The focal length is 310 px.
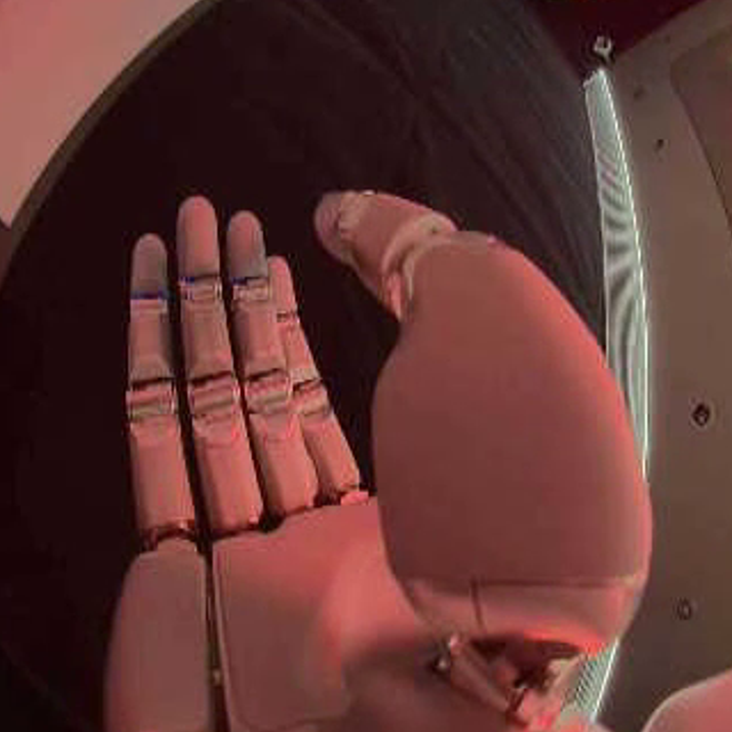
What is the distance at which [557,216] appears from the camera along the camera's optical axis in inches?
42.40

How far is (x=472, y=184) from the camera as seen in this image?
0.833 metres

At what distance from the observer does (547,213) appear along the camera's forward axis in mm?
1038

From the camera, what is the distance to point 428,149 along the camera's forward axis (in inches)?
29.75

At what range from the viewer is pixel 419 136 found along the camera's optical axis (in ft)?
2.431

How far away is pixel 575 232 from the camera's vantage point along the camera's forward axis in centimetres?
115.1

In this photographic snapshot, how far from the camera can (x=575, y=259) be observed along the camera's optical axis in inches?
44.58

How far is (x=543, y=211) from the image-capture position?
1025 millimetres

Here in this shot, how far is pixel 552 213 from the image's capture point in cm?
105.8

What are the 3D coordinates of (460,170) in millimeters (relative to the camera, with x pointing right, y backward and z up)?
(284, -813, 459)
